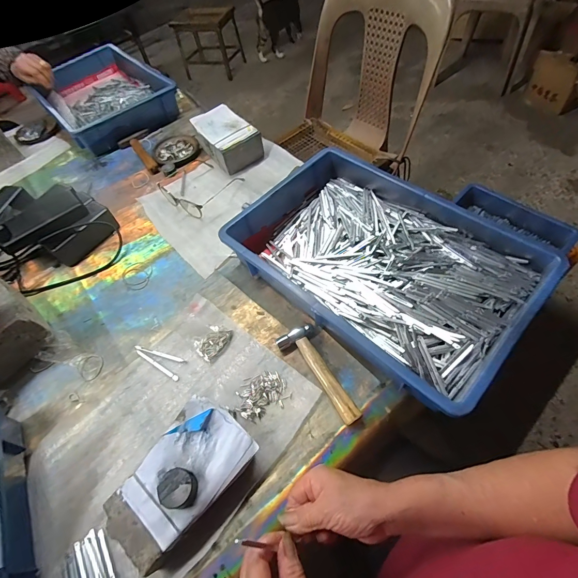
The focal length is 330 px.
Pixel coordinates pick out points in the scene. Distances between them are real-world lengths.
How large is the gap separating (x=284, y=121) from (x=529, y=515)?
1883mm

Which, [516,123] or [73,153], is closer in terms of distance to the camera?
[73,153]

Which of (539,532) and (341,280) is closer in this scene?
(539,532)

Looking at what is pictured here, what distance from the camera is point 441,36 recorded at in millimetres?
699

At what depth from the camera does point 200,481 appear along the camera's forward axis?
376mm

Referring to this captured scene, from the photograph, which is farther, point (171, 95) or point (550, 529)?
point (171, 95)

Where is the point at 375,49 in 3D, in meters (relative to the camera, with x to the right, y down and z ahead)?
(0.221, -0.614, 0.843)

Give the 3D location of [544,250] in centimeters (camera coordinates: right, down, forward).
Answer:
(35.6, -5.4, 45.8)

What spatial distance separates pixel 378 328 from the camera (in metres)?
0.463

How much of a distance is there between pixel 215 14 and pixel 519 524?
224.8cm

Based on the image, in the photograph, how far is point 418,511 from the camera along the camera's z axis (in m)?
0.288

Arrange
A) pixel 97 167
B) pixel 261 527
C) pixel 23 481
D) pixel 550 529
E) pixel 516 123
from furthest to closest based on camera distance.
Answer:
pixel 516 123 → pixel 97 167 → pixel 23 481 → pixel 261 527 → pixel 550 529

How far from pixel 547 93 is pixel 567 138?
0.720ft

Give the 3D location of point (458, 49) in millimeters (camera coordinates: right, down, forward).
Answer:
(921, -1304, 1788)

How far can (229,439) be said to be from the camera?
0.394 metres

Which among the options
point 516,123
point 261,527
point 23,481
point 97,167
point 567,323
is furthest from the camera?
point 516,123

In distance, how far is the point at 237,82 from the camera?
6.528ft

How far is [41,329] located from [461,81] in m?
2.102

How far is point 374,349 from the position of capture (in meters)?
0.412

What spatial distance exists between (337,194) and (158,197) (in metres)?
0.371

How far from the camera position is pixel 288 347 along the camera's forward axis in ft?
1.620

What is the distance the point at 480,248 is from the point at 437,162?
1.150m

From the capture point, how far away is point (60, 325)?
55.2 centimetres
